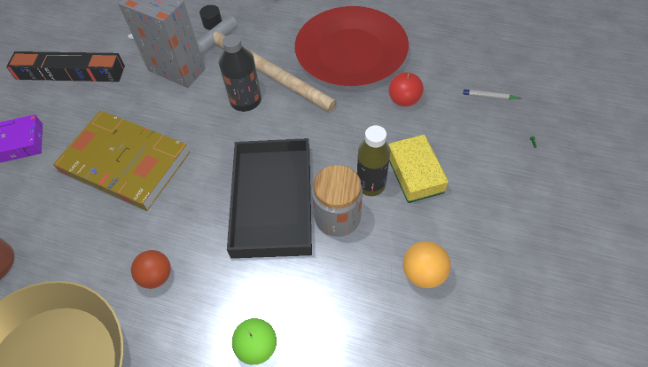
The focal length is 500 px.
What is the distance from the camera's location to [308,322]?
71.5 cm

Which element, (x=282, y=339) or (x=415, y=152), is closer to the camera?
(x=282, y=339)

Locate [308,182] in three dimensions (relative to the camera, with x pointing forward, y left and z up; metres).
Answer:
(0.804, 0.024, 0.002)

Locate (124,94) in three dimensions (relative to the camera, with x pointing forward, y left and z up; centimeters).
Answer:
(96.0, 38.5, 17.2)

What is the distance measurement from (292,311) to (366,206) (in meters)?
0.21

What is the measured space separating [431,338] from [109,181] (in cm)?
56.5

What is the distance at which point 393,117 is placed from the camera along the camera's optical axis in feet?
2.98

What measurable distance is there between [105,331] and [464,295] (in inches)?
20.47

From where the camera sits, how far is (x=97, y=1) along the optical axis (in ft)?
3.65

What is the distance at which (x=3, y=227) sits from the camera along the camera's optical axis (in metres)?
0.81

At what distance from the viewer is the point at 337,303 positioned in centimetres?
72.9

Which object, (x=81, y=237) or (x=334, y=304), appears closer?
(x=334, y=304)

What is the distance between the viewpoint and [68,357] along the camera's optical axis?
69.3 cm

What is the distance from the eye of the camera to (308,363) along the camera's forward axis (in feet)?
2.25

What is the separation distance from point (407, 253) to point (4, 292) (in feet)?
2.00

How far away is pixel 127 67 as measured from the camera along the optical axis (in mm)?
998
